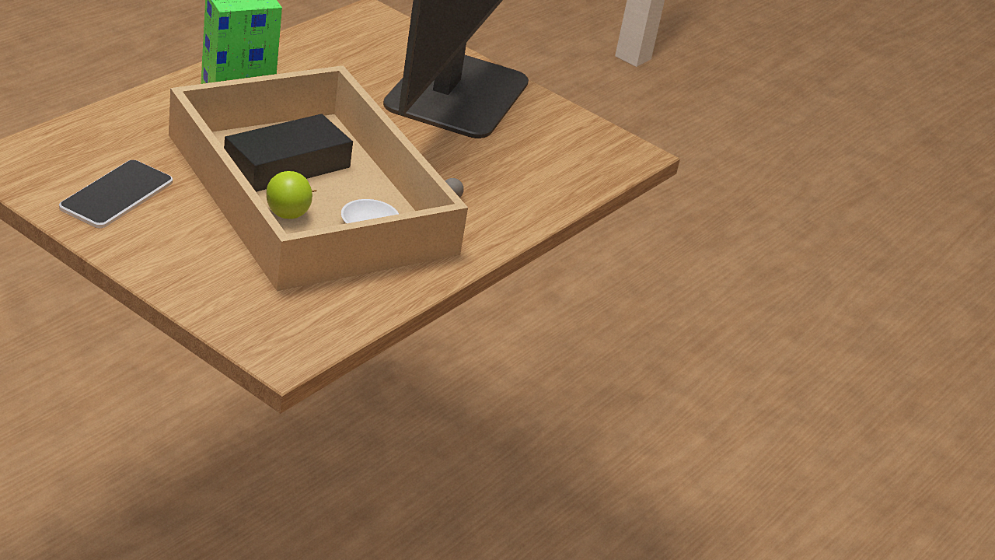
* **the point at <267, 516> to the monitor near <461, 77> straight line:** 0.85 m
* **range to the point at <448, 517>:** 2.94 m
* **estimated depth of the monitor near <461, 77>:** 2.57 m
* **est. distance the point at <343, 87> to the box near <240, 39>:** 0.16 m
